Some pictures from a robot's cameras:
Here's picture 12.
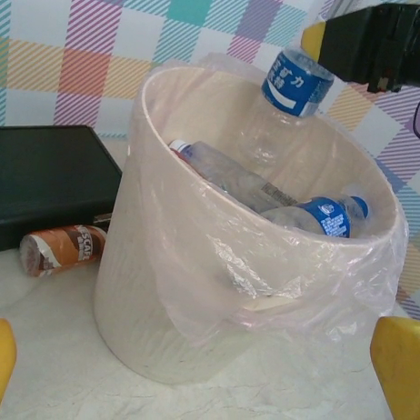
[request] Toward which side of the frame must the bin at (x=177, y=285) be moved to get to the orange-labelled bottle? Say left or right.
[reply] Left
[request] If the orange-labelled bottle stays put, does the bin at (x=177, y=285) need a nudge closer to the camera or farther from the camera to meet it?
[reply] Farther
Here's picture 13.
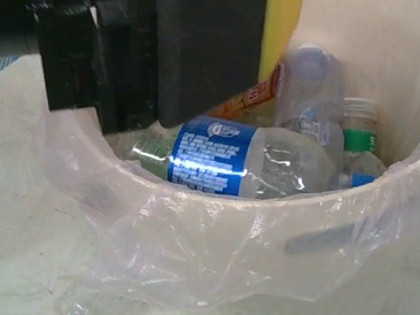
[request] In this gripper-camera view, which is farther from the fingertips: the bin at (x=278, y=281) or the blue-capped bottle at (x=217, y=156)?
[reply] The blue-capped bottle
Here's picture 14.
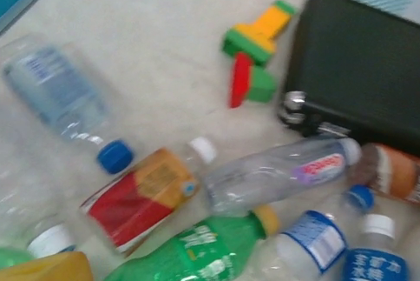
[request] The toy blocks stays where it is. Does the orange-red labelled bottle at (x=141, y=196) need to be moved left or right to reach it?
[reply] Right
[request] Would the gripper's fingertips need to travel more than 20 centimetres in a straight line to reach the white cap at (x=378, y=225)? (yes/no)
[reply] Yes
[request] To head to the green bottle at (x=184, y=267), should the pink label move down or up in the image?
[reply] Down
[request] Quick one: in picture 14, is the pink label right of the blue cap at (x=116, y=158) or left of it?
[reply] Right
